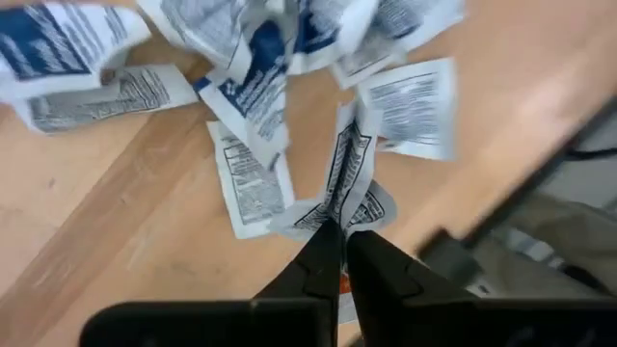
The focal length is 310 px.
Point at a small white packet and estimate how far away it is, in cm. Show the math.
Location: (257, 188)
Edge pixels: (221, 181), (288, 167)
Apparent span = sqrt((288 - 221)^2 + (181 - 167)^2) = 68 px
Physical span: about 3.0 cm
Depth = focal length * physical span / apparent span = 310 * 3.0 / 68 = 13.7 cm
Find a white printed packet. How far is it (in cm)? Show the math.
Location: (408, 93)
Edge pixels: (406, 66), (406, 154)
Apparent span = 154 - 66 = 88 px
Physical span: about 4.0 cm
Depth = focal length * physical span / apparent span = 310 * 4.0 / 88 = 14.1 cm
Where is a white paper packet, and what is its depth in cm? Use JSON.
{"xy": [150, 88], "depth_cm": 11.5}
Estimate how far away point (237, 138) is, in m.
0.131
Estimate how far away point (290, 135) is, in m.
0.138
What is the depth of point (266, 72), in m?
0.117
